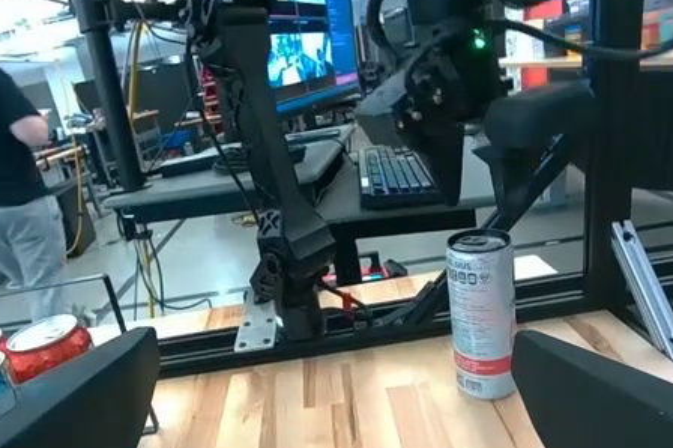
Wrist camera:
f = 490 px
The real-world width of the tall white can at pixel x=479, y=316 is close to 0.05 metres.
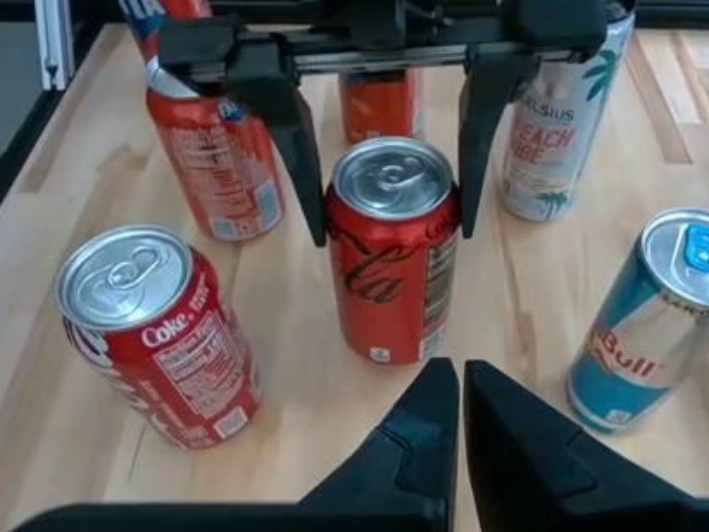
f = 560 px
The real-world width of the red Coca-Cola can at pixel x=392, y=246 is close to 0.06 metres.
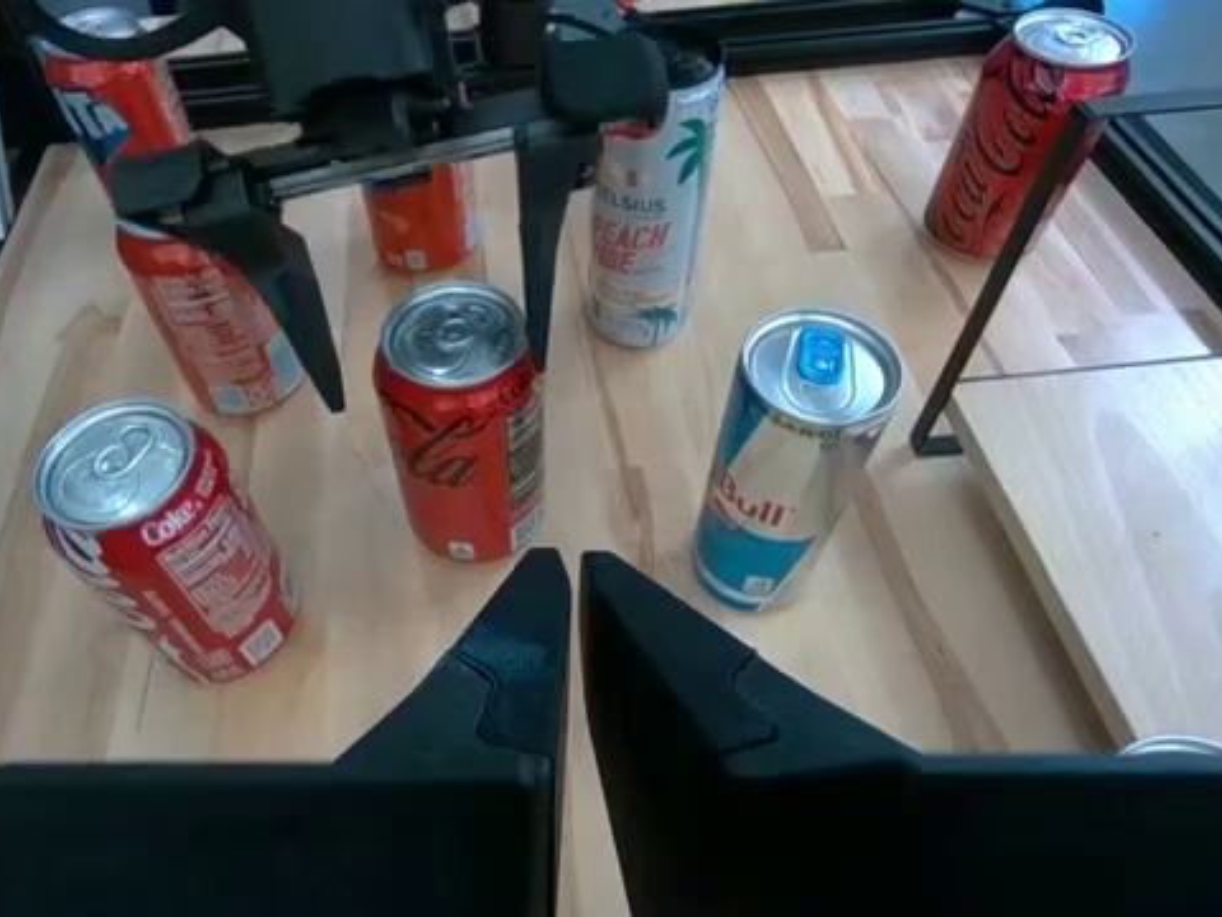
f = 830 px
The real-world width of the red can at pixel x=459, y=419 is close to 0.06 metres.
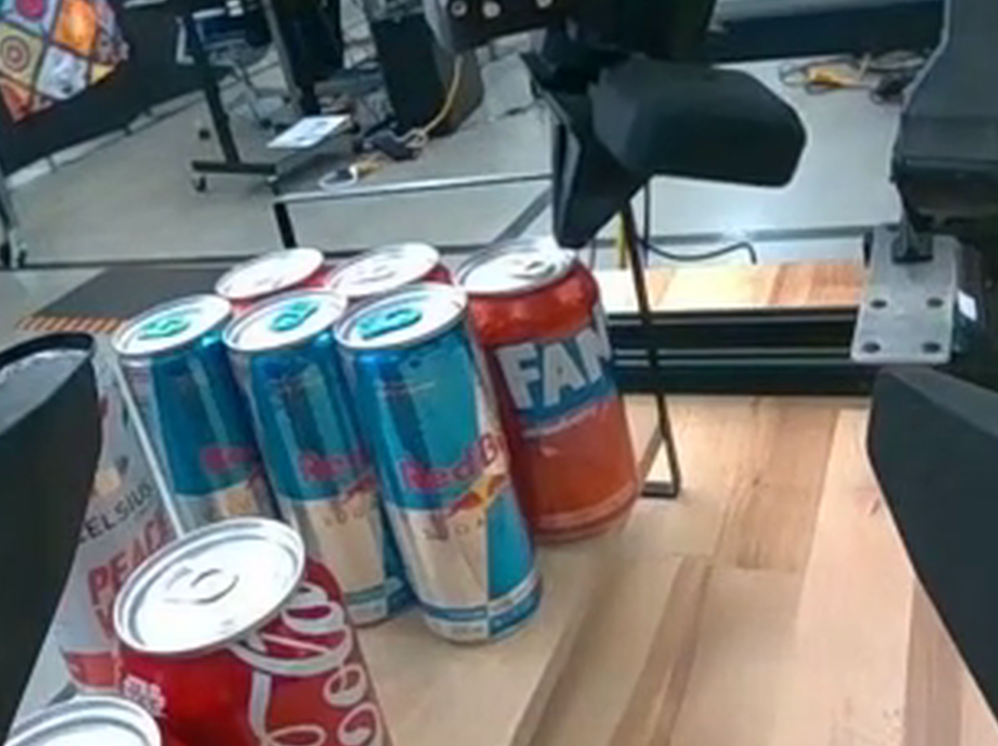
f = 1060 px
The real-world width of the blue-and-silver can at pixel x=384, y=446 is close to 0.05 metres.
